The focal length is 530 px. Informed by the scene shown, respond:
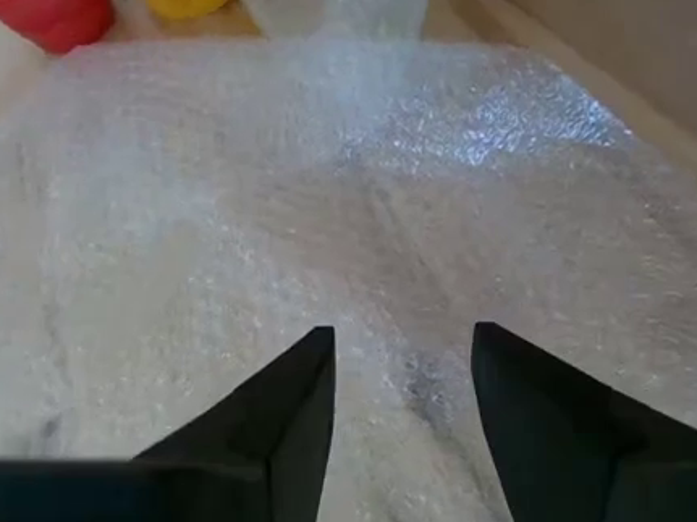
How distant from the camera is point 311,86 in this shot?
1.006 feet

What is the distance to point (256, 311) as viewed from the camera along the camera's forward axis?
24.2 cm

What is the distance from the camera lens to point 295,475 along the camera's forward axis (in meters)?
0.064

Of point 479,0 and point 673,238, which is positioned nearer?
point 673,238

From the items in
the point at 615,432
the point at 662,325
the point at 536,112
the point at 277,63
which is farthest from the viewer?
the point at 277,63

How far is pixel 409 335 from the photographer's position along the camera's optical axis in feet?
0.729

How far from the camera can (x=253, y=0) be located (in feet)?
1.157

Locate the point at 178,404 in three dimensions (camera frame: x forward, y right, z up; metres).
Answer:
(0.227, -0.073, -0.062)

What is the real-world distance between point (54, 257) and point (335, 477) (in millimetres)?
190

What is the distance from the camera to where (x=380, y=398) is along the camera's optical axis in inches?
8.33

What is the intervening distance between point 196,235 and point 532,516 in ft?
0.736

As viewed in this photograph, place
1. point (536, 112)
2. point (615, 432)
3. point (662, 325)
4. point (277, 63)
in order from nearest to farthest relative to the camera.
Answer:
point (615, 432), point (662, 325), point (536, 112), point (277, 63)

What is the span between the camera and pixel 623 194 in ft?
0.766

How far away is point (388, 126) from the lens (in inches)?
11.02

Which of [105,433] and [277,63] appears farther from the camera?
[277,63]

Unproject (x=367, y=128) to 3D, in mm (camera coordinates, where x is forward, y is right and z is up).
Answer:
(282, 11, 71)

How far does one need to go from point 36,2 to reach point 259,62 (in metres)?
0.158

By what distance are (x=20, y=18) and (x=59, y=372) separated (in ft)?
0.825

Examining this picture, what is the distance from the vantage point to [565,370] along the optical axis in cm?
8.1

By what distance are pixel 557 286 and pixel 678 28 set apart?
0.404 feet

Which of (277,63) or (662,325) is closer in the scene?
(662,325)

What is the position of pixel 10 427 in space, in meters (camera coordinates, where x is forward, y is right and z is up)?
(0.238, -0.151, -0.074)
